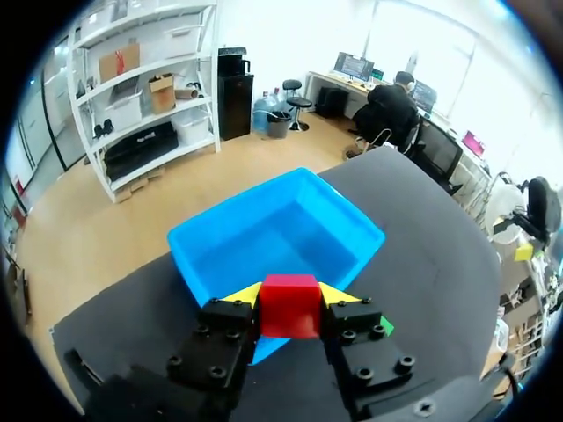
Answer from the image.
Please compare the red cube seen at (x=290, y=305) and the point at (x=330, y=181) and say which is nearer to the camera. the red cube seen at (x=290, y=305)
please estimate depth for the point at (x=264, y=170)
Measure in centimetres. 148.5cm
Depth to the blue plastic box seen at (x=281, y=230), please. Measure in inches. 11.4in
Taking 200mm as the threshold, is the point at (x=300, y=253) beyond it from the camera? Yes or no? yes
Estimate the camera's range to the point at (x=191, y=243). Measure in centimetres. 20.6cm
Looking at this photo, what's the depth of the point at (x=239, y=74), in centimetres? 132.9cm
